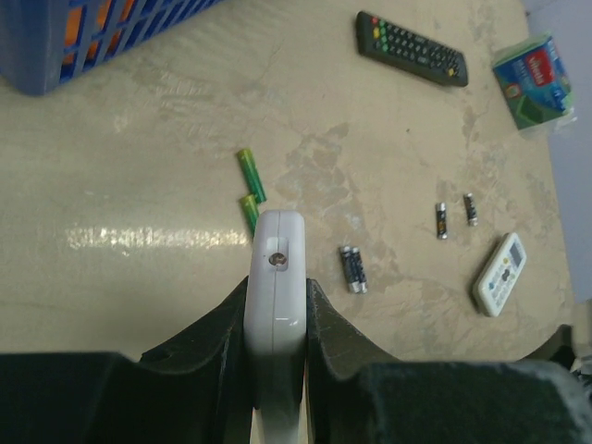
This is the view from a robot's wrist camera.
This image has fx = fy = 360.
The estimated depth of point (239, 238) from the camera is 0.270 m.
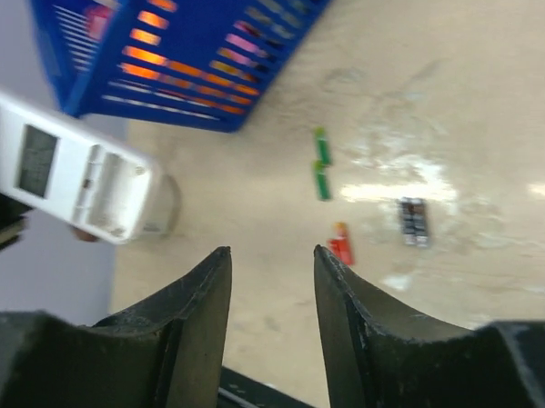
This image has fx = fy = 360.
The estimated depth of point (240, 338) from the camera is 0.437 m.
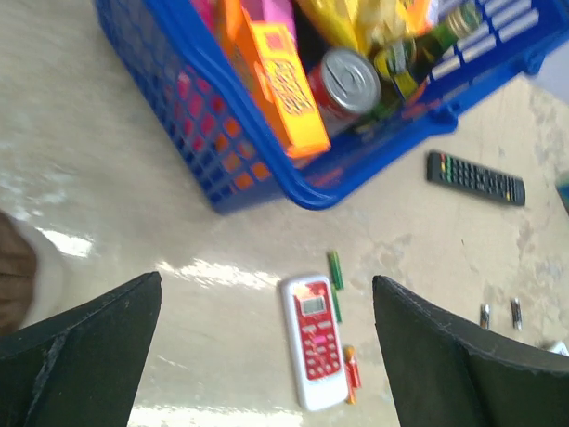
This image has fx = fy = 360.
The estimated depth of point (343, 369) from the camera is 0.376 m.
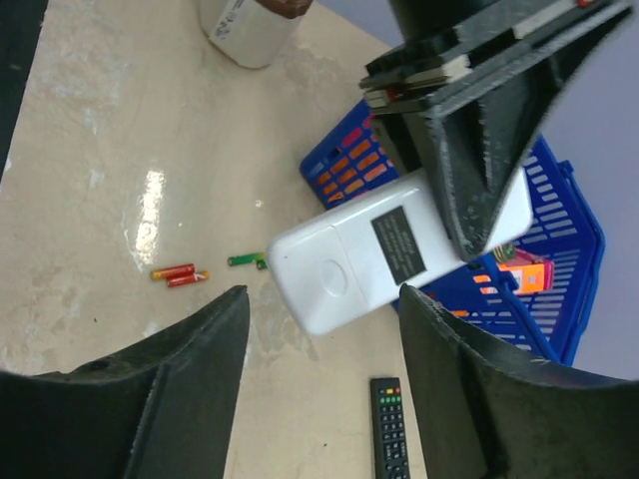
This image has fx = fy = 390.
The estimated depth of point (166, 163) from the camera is 0.431 m.
